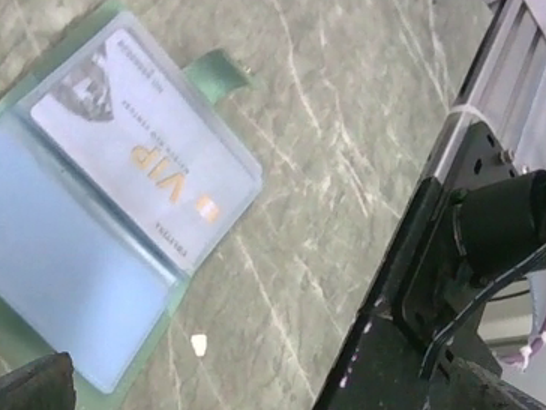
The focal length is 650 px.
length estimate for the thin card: 9 centimetres
